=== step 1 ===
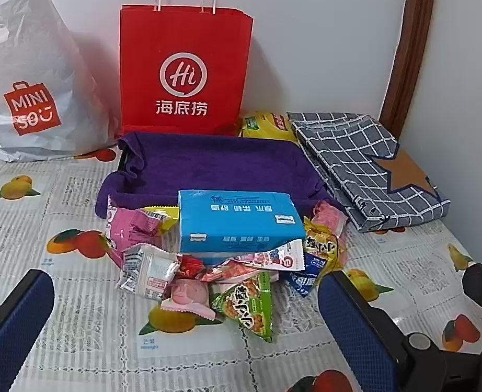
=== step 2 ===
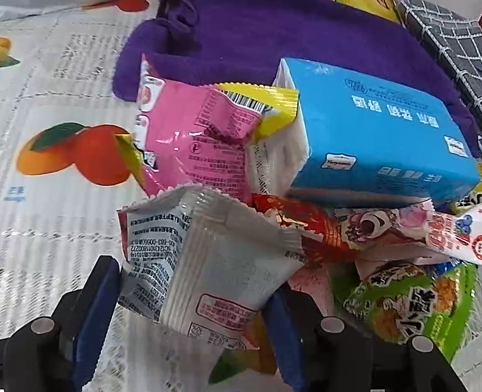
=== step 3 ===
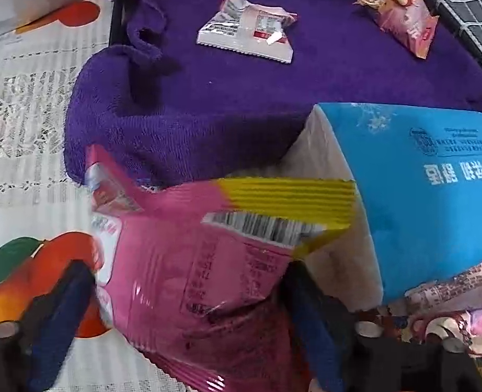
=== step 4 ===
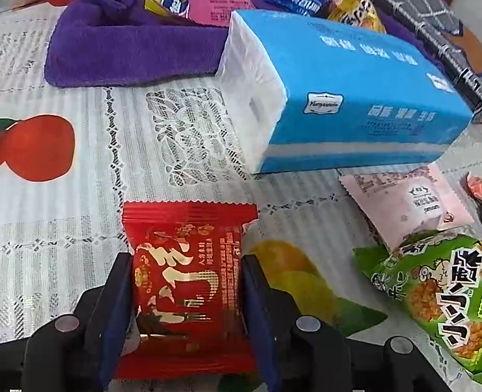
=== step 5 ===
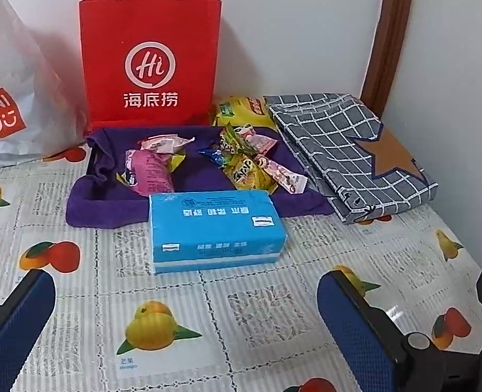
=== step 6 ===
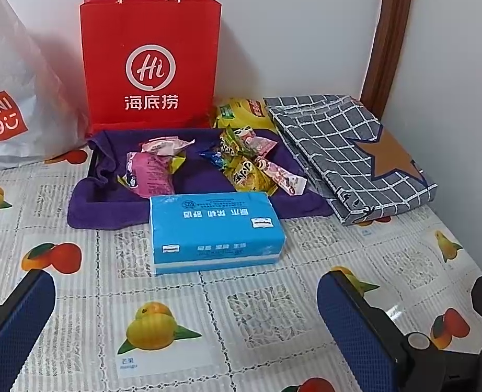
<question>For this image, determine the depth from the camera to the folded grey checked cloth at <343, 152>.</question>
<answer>Approximately 62.1 cm.</answer>
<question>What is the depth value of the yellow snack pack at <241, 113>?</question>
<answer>Approximately 64.5 cm.</answer>
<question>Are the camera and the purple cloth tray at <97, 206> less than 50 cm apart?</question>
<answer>Yes.</answer>
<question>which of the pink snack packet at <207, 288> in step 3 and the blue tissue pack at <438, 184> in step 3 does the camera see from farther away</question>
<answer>The blue tissue pack.</answer>
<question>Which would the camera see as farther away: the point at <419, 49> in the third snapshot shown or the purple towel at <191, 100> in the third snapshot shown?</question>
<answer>The point at <419, 49> in the third snapshot shown.</answer>
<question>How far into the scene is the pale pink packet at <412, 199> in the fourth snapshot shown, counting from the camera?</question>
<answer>Approximately 16.0 cm.</answer>
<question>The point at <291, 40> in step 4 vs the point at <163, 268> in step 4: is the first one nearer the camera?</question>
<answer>No.</answer>
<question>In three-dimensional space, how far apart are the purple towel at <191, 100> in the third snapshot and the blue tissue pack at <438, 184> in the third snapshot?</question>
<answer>Approximately 14.6 cm.</answer>
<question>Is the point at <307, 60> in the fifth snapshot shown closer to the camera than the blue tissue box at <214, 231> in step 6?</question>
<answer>No.</answer>
